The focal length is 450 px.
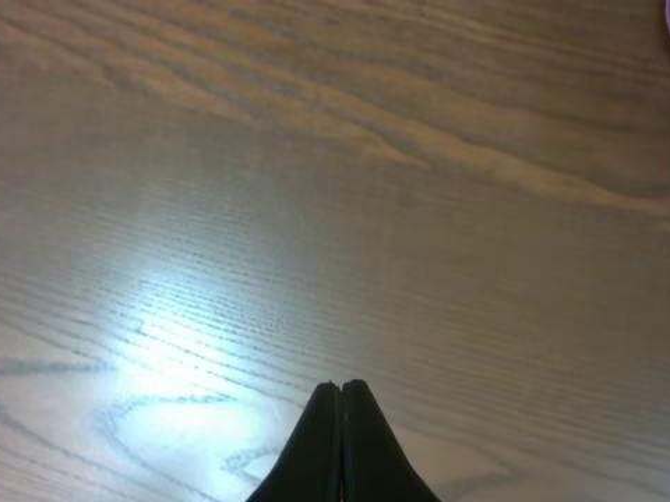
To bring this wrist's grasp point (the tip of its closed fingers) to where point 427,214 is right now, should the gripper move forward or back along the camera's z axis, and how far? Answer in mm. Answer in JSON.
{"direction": "forward", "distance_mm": 183}

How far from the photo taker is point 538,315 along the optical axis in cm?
28.2

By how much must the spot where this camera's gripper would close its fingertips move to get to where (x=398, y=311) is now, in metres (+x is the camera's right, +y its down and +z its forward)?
(0.040, 0.004, 0.193)

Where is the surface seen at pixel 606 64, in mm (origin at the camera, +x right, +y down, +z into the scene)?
(157, -107, 258)

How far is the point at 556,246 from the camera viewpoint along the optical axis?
275mm

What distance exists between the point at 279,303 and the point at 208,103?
132 millimetres

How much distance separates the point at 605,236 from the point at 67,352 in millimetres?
356

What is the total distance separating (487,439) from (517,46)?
24.5 centimetres

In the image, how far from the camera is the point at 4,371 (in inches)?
12.30

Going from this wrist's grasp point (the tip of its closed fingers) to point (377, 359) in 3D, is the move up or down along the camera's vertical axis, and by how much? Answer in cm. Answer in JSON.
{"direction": "down", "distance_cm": 3.5}

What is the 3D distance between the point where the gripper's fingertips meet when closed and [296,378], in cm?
21.1

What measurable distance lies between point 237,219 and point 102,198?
89 millimetres

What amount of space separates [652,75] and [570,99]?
0.047m

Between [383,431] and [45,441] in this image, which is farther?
[45,441]

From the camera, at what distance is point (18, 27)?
277 millimetres

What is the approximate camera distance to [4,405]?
0.316m

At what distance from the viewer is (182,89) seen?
27.6cm

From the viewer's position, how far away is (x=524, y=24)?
258mm

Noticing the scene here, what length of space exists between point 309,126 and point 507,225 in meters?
0.135

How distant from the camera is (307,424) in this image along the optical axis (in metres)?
0.073

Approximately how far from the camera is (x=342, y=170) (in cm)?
27.7

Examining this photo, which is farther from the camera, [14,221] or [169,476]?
[169,476]

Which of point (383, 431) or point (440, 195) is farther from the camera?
point (440, 195)

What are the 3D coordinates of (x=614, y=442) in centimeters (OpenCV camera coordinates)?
(18.1, 12.4, 29.1)

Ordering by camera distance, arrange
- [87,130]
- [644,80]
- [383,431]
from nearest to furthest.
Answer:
[383,431]
[644,80]
[87,130]

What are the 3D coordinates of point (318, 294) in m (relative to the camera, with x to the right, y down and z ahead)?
(-0.010, 0.028, 0.289)

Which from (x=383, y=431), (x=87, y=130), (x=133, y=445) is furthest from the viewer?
(x=133, y=445)
